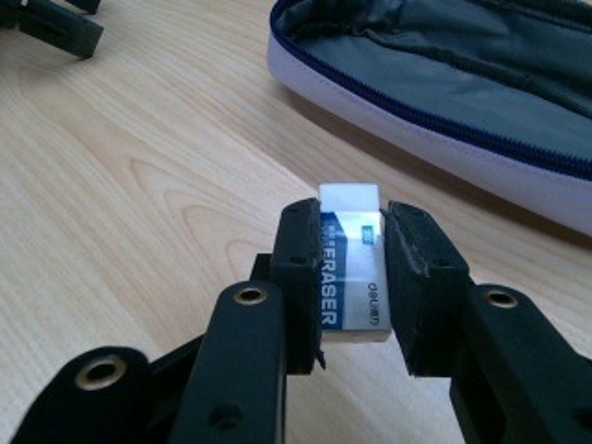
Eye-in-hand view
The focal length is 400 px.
- measured distance the spot at (333, 172) to the spot at (339, 41) (centimetres): 10.7
- camera depth of the spot at (485, 252) (centimetres): 16.4
- camera depth of the spot at (572, 319) (centimetres): 14.4
